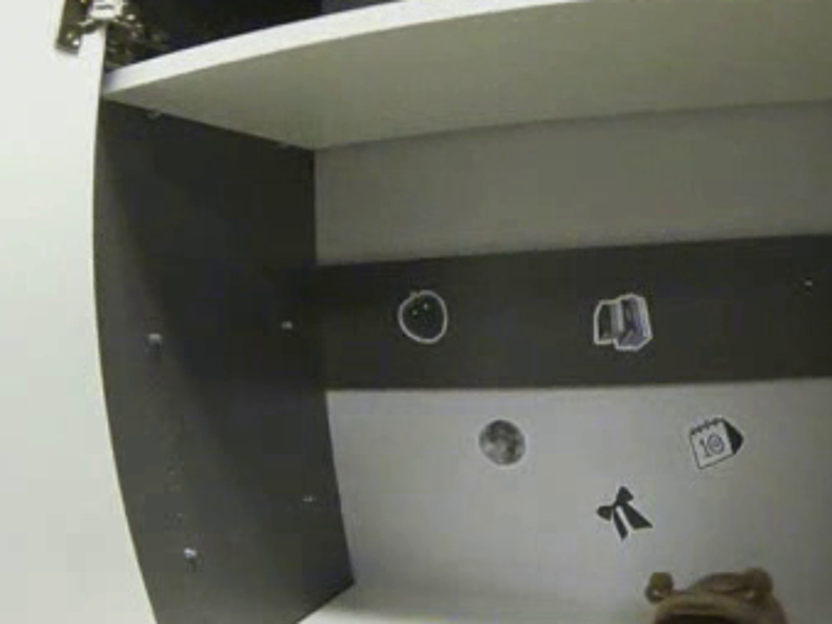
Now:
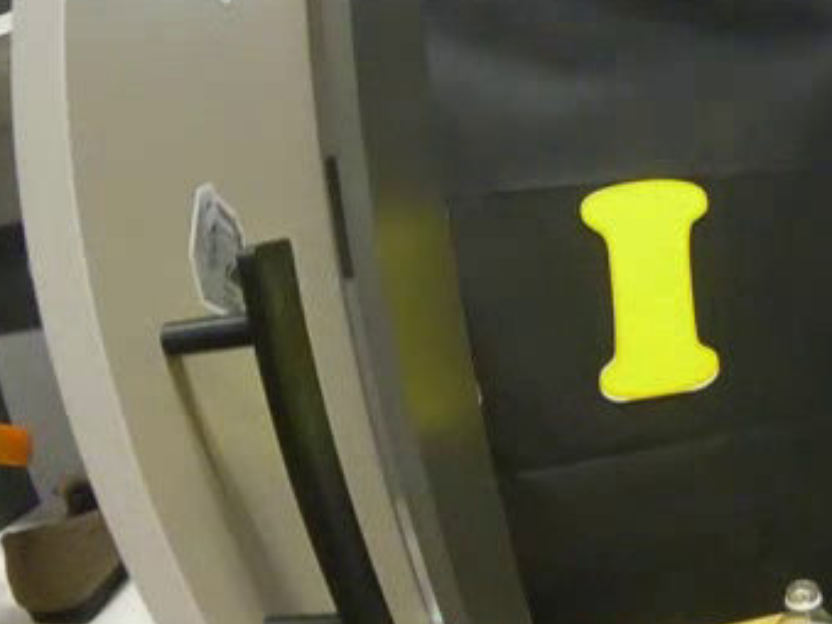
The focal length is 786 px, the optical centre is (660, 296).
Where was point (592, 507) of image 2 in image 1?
out of view
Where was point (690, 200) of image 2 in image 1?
out of view
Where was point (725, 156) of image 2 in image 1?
out of view
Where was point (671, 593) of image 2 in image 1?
out of view
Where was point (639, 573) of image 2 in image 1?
out of view
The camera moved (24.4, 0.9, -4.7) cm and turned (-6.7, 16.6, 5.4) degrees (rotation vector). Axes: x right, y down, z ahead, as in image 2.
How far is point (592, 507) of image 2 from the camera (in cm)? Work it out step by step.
In image 1: out of view, so can't triangulate
Depth by eye ≈ 108.5 cm
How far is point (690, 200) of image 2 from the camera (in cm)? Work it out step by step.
In image 1: out of view, so can't triangulate
Depth by eye ≈ 108.1 cm
